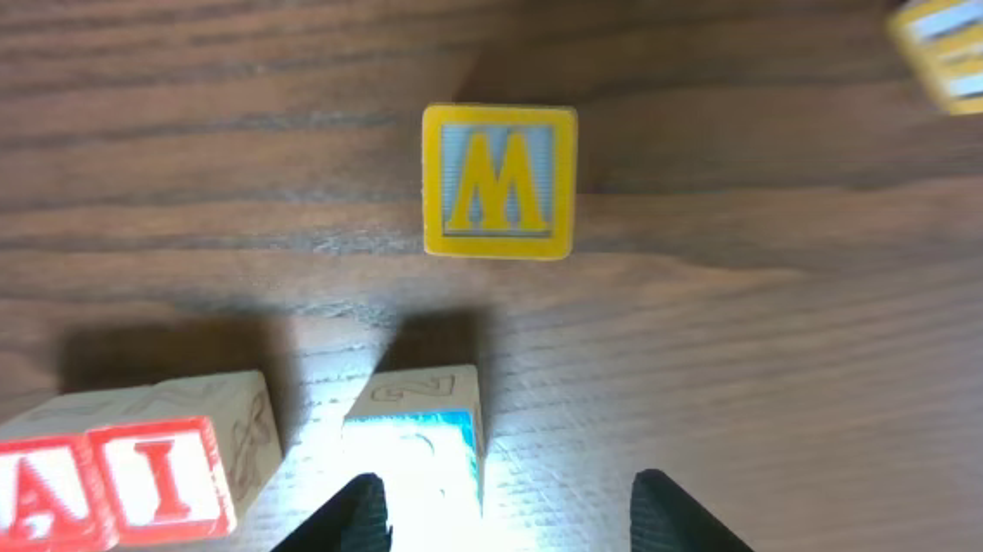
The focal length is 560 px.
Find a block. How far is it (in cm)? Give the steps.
Position in the image: (497, 147)
Edge pixels: (424, 179), (575, 184)
Size in pixels = √((575 − 424)² + (184 − 179)²) = 151 px
Physical size ≈ 3.0 cm
Distance = focal length × physical size ÷ size in pixels = 560 × 3.0 ÷ 151 = 11.1 cm
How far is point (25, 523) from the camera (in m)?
0.130
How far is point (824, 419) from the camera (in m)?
0.158
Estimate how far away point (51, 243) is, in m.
0.147
